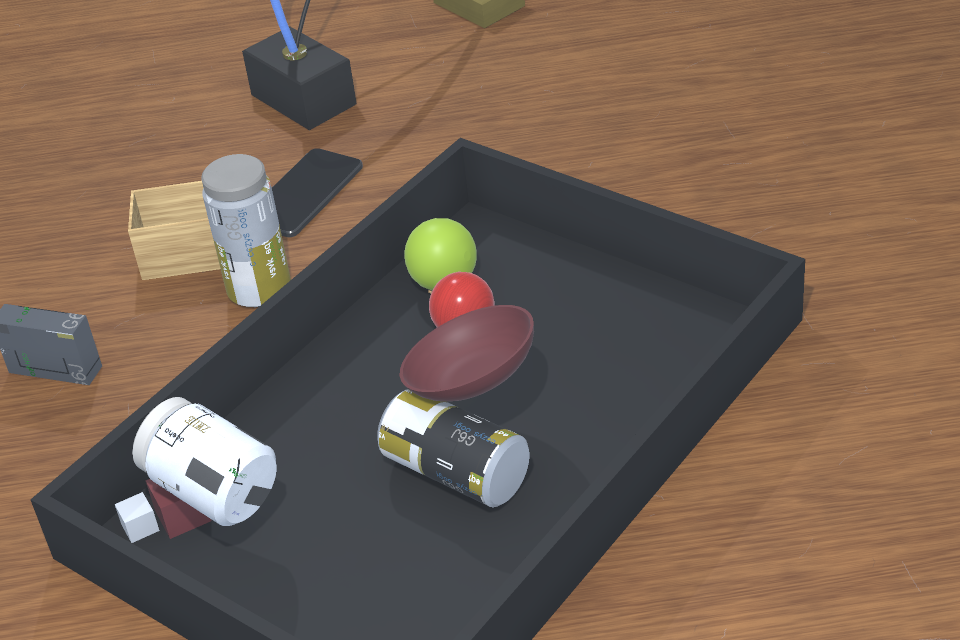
(1) What depth does the camera see the bowl at (469, 354) at? Measure in meters. Answer in JSON.
Solution: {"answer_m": 1.50}
(2) Guess how far the jar at (245, 229) is from the lens. Measure in meters. Answer in JSON.
Solution: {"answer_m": 1.60}
(3) Is the box at (48, 344) further away from the camera than pixel (886, 46)? Answer in JSON.
Solution: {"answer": false}
(4) Is the separation between pixel (300, 343) and the camera under 0.7 metres? Answer in JSON.
Solution: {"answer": false}
(5) Please tell me the depth of pixel (441, 462) as seen from the camera. Measure in meters. Answer in JSON.
Solution: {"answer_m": 1.41}
(6) What's the depth of pixel (333, 566) in this frame? Measure in meters. Answer in JSON.
Solution: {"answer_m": 1.40}
(7) which one closer to camera, pixel (370, 34) or pixel (611, 392)? Answer in JSON.
Solution: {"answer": "pixel (611, 392)"}
